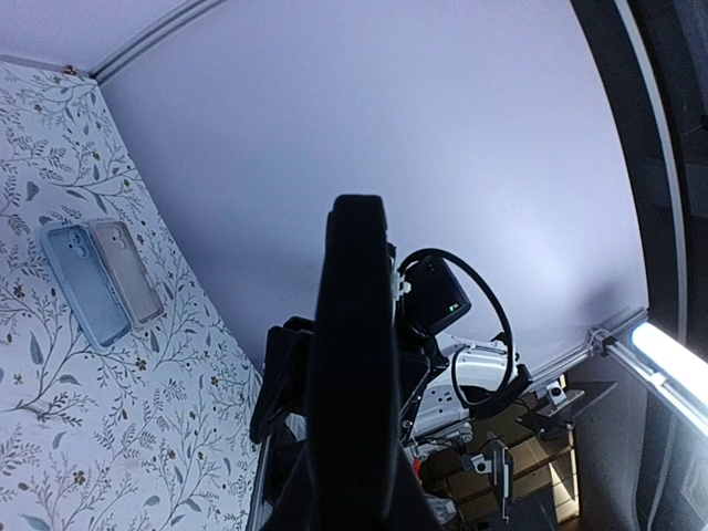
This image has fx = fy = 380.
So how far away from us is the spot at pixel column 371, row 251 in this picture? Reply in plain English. 7.4 cm, roughly.
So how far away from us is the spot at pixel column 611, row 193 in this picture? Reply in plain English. 70.1 cm, roughly.
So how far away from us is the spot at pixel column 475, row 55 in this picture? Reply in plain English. 60.7 cm, roughly.
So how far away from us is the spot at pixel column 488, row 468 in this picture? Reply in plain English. 89.8 cm, roughly.
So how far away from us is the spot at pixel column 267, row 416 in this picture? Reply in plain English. 19.9 cm, roughly.
